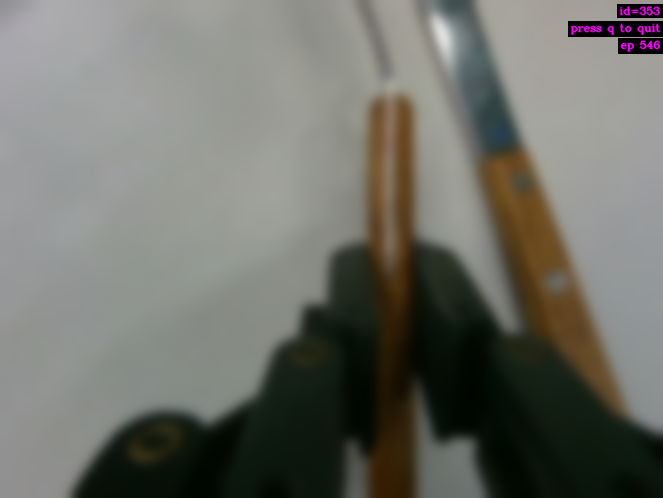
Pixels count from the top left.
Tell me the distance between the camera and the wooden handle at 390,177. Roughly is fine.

Around 0.09 m.

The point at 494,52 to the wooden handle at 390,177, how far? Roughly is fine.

0.07 m or so.

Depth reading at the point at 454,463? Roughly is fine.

It's roughly 0.11 m from the lens.

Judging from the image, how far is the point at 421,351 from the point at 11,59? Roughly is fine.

~0.14 m

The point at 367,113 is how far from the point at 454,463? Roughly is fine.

They're about 0.10 m apart.

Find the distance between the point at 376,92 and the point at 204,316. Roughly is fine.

That's roughly 0.08 m.

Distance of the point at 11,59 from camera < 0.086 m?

No

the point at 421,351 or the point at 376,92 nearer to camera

The point at 421,351 is nearer the lens.

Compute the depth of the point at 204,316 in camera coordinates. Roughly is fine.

0.12 m.

